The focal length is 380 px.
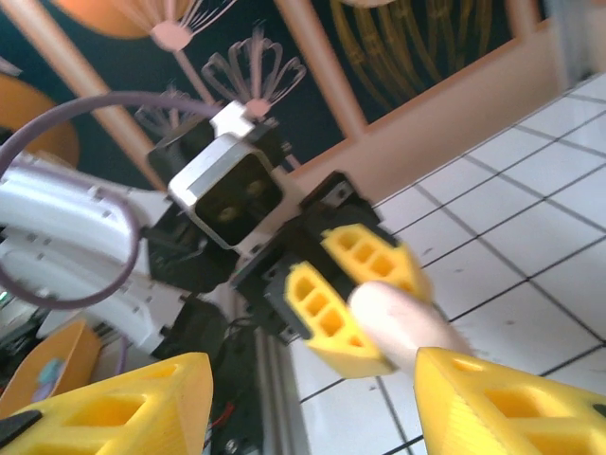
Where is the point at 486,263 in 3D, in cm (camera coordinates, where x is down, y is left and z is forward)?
(3.9, -22.8, 46.3)

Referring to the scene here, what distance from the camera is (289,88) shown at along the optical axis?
0.650 meters

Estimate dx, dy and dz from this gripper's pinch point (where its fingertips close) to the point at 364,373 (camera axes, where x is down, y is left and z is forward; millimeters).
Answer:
(28, -25, 71)

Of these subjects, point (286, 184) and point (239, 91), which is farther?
point (239, 91)

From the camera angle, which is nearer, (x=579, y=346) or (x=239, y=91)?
(x=579, y=346)

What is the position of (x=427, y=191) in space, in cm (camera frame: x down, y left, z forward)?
(-6.8, -21.4, 64.1)

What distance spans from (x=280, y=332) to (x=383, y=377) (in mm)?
238

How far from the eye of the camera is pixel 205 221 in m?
0.168

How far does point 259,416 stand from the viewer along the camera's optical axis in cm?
45.8

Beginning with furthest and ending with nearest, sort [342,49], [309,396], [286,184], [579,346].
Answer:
[342,49], [309,396], [579,346], [286,184]

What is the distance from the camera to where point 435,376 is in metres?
0.078

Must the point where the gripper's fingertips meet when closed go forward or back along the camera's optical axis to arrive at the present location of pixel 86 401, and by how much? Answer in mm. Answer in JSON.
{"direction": "back", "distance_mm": 25}

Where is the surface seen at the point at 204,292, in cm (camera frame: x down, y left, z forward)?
(5.2, 8.4, 31.8)

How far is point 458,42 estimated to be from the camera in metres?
0.661

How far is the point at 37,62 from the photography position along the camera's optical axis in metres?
0.568

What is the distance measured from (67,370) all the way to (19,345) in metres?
0.743

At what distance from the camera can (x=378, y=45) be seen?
0.643m

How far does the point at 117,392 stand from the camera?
71 millimetres

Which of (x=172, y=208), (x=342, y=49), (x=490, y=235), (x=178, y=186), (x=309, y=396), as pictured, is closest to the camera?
(x=178, y=186)

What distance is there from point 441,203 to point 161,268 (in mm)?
452

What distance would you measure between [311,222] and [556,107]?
0.643 meters

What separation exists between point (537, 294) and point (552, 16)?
0.558 meters

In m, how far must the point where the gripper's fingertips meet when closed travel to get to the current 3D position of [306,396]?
0.392

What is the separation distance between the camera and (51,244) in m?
0.378

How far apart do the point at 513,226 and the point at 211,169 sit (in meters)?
0.448

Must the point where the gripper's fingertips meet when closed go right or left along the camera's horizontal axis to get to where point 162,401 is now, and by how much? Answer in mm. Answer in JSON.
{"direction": "left", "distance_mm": 27}
